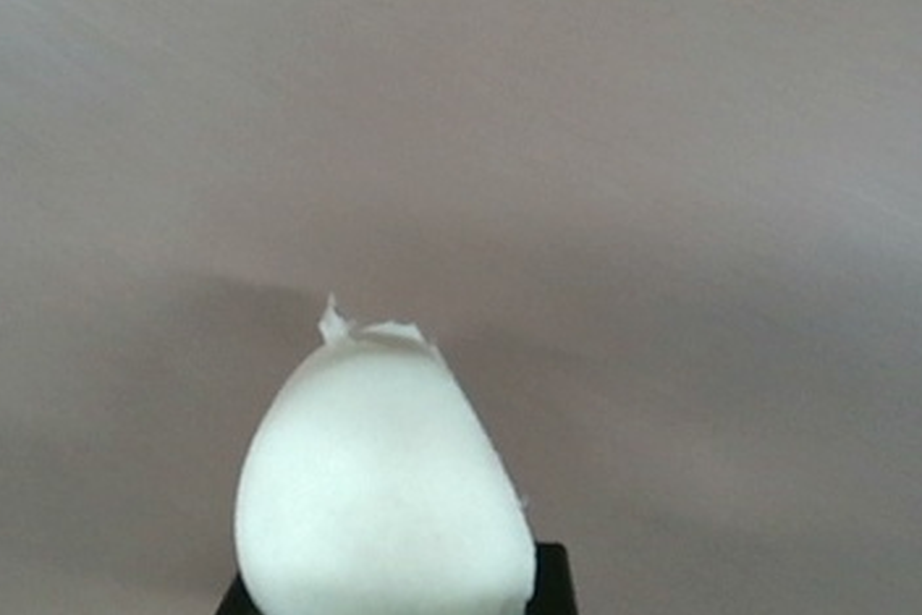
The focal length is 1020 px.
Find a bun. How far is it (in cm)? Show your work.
Location: (383, 569)
Edges: (250, 597), (526, 514)
Size in pixels = √((526 − 250)² + (597 − 514)²) = 288 px
Real size ≈ 3.9 cm
Depth = focal length × real size / size in pixels = 1020 × 3.9 / 288 = 13.8 cm
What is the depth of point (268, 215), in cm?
18.6
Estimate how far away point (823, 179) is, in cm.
19.5
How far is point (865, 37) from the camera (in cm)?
19.4
